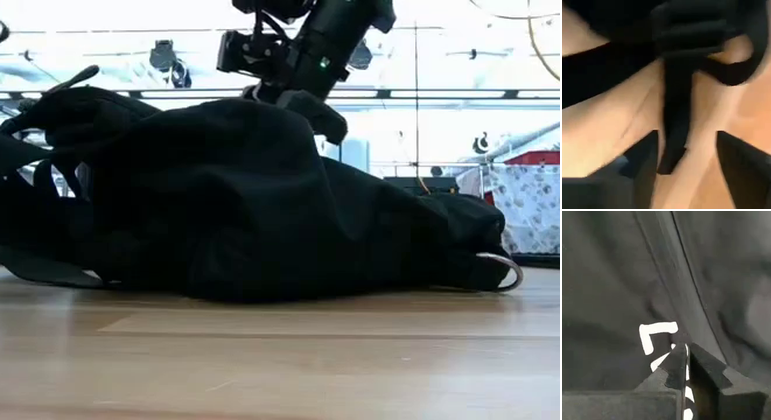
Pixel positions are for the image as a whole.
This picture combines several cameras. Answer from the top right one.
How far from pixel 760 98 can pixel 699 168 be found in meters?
0.090

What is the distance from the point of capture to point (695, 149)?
0.164m

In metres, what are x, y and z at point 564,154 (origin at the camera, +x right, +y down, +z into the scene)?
(-0.088, 0.043, 0.164)

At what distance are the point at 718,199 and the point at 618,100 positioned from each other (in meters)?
0.123

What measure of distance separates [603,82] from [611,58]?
0.025m

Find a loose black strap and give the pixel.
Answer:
[676,124]

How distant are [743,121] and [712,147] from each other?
39 millimetres

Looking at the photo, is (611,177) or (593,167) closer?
(611,177)

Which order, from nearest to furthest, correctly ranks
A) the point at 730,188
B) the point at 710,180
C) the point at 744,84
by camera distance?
the point at 730,188, the point at 710,180, the point at 744,84

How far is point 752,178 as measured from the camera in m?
0.068

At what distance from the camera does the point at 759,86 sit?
184mm

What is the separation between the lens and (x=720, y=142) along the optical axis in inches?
3.81

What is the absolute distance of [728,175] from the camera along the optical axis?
8.9 cm

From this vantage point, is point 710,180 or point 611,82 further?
point 611,82

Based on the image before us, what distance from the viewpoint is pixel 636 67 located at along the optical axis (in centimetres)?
19.2

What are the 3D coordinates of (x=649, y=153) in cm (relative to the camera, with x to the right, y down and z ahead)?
(-0.7, 2.0, 7.8)

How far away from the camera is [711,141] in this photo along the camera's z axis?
166 mm

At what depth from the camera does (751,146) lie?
8.3 cm
